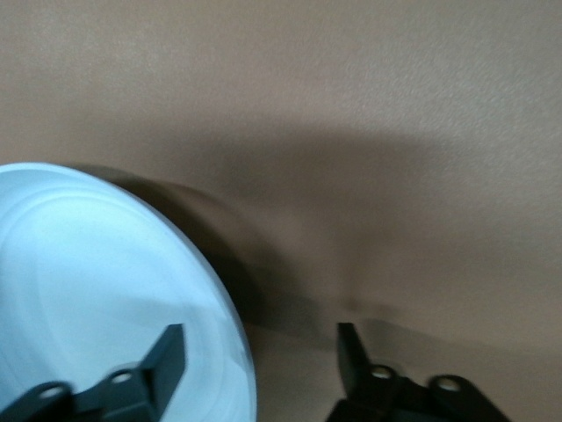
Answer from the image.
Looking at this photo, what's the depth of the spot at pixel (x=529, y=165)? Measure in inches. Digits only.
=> 5
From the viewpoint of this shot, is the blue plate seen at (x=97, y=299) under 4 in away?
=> No.
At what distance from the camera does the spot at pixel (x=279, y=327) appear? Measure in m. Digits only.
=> 0.17
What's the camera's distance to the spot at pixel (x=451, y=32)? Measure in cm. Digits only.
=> 12
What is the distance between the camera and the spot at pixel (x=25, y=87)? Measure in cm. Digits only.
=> 18
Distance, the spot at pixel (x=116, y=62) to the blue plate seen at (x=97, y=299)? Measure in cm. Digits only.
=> 13
